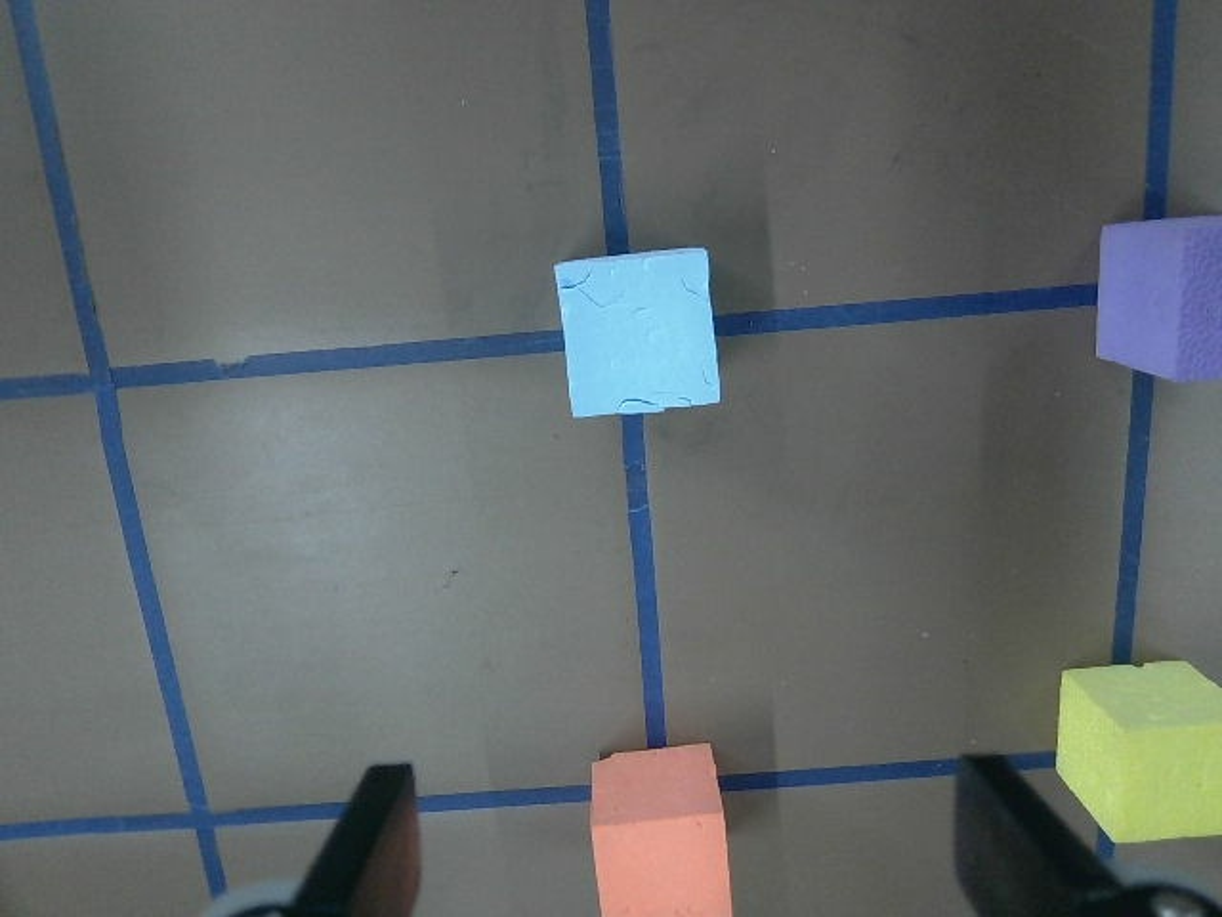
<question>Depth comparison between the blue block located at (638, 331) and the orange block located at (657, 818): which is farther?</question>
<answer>The orange block.</answer>
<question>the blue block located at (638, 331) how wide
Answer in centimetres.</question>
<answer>About 5.6 cm.</answer>
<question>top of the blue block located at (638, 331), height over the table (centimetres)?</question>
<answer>About 6.1 cm.</answer>
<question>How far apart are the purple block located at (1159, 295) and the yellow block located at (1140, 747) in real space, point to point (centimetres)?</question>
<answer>About 19.9 cm.</answer>
